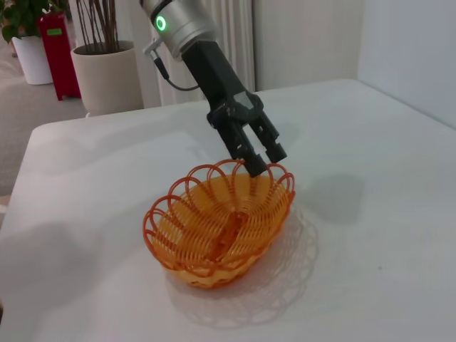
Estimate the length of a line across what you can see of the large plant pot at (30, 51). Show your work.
Real size ≈ 37.1 cm
Edge pixels: (26, 37), (39, 84)
Apparent size = √((39 − 26)² + (84 − 37)²) = 49 px
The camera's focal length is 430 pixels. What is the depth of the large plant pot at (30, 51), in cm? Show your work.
Depth = focal length × real size ÷ apparent size = 430 × 37.1 ÷ 49 = 325.6 cm
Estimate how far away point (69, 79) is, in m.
3.187
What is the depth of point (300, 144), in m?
0.601
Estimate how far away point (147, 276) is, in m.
0.382
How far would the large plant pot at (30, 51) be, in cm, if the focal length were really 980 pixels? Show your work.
Depth = focal length × real size ÷ apparent size = 980 × 37.1 ÷ 49 = 742.0 cm
